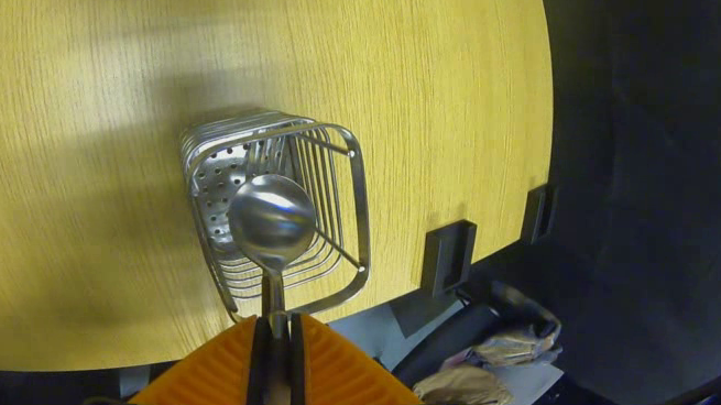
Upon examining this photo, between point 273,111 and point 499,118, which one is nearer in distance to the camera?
point 273,111

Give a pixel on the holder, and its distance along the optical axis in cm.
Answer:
[224,187], 21.3 cm

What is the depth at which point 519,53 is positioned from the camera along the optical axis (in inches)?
14.27

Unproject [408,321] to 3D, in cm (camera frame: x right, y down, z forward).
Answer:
(22.0, 57.2, 144.1)

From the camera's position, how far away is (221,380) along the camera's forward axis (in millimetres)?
91

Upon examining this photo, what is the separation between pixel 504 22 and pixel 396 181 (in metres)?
0.25

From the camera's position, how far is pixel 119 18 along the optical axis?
0.16 metres

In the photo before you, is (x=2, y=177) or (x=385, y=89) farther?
(x=385, y=89)

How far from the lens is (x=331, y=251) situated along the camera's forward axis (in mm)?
304

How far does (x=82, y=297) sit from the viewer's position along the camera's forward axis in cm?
20.2

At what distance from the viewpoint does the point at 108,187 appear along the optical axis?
0.631 ft

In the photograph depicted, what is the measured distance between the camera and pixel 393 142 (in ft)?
0.98

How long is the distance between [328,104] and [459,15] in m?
0.18

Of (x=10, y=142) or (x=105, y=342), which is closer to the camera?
(x=10, y=142)

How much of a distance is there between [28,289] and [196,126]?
0.645 ft

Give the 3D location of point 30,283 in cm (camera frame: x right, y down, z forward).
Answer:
(-23.4, 7.6, 17.5)

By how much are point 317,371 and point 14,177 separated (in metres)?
0.23

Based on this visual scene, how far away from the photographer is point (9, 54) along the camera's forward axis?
12.4 centimetres
